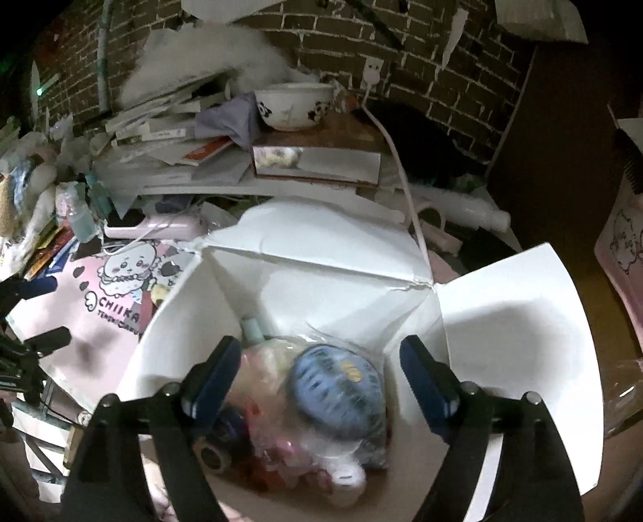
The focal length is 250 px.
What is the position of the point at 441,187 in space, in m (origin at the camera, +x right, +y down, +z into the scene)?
(0.248, -0.175, 0.445)

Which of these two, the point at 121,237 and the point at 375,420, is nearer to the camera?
the point at 375,420

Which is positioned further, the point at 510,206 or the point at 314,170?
the point at 510,206

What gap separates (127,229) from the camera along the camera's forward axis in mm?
293

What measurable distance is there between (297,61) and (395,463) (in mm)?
681

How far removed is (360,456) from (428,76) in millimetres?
659

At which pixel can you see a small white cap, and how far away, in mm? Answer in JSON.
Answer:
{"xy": [346, 478], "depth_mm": 121}

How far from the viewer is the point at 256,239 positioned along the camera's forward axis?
15.1 centimetres

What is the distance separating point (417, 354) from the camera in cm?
8.8

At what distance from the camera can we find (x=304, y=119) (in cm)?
27.0

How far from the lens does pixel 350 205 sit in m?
0.260

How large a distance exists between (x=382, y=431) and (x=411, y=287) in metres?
0.111

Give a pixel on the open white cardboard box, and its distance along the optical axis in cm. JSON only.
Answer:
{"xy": [515, 333], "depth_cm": 7.8}

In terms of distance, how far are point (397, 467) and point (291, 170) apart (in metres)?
0.319

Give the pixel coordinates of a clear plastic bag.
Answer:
[306,398]

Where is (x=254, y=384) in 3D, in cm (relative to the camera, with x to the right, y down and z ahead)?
(-4.9, 8.2, 16.3)

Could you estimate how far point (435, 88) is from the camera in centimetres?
40.0

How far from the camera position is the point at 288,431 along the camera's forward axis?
147 millimetres

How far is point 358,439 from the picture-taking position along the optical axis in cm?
13.8

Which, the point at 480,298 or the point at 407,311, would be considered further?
the point at 407,311
